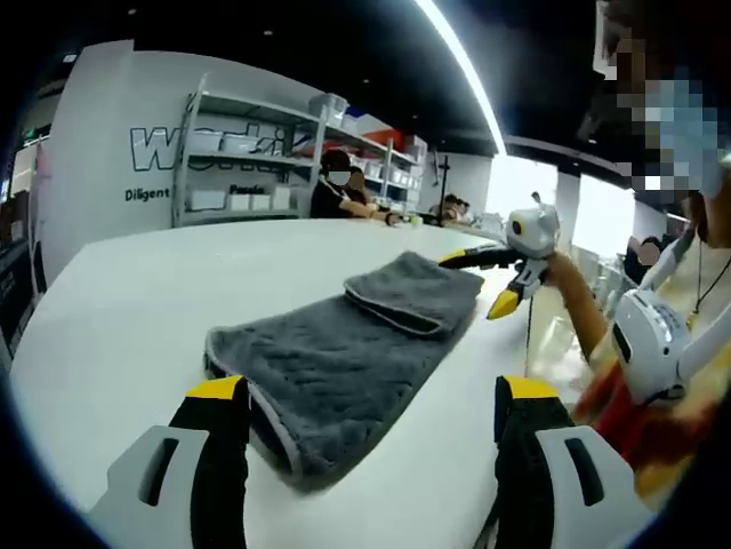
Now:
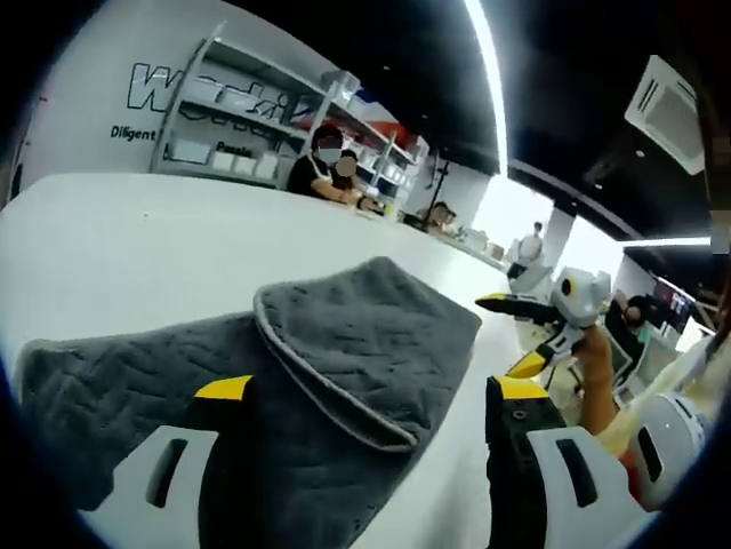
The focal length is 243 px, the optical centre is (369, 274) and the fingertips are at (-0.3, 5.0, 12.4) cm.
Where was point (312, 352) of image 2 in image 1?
[383, 303]
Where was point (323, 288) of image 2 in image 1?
[378, 275]
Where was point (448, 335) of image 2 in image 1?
[461, 289]
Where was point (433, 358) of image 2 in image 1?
[452, 301]
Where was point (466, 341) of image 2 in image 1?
[474, 291]
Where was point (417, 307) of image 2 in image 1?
[438, 277]
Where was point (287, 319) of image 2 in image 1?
[365, 291]
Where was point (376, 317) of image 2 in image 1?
[412, 285]
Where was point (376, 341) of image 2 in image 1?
[415, 296]
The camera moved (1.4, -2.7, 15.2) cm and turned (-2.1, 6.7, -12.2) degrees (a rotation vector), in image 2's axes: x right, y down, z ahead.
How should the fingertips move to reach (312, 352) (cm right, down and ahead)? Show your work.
Same point in image 1: (383, 303)
Lens distortion: too large to triangulate
Depth by eye ≈ 15.1 cm
Right of the camera ≈ -3.7 cm
Down from the camera ≈ 5.2 cm
Offset = (right, down, depth) − fingertips = (-3.7, 5.2, 15.1) − (-0.3, 5.0, 12.4) = (-3.4, 0.2, 2.7) cm
Would the fingertips close on that exact spot? no
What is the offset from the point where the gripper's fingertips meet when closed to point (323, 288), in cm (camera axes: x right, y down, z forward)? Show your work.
Same point in image 1: (378, 275)
Lens distortion: small
Corrected for the turn = (378, 275) rotated by (2.1, -6.7, 12.2) degrees = (350, 265)
Disparity in x = 350 − 323 = 27 px
Pixels from centre = 350 − 369 = -19 px
Depth = (focal length × move right − pixels from centre × move ahead) / disparity = (243 × 1.4 − (-19) × 15.2) / 27 = (340.2 − (-288.8)) / 27 = 629 / 27 = 23.3 cm
Right of the camera = (x − centre x) × depth / focal length = (323 − 369) × 23.3 / 243 = -4.4 cm
Down from the camera = (y − centre y) × depth / focal length = (288 − 274) × 23.3 / 243 = 1.3 cm
Offset = (right, down, depth) − fingertips = (-4.4, 1.3, 23.3) − (-0.3, 5.0, 12.4) = (-4.1, -3.7, 10.9) cm
Would the fingertips close on that exact spot? no
